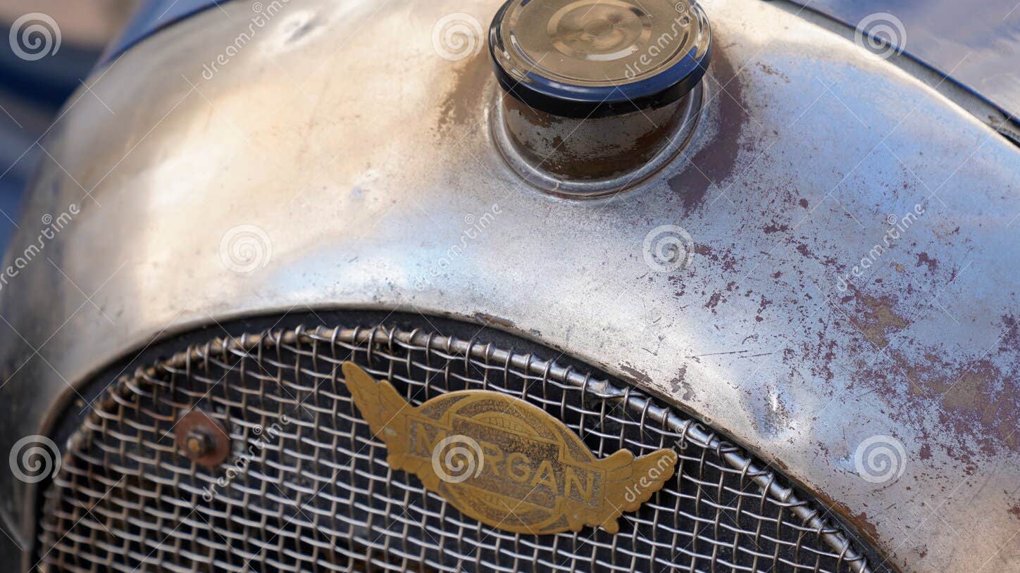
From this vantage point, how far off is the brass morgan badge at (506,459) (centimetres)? It's about 58.8 cm away.
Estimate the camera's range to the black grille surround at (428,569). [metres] The depth is 0.625 m.
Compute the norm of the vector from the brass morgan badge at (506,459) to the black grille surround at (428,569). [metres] Approximately 0.062 m.
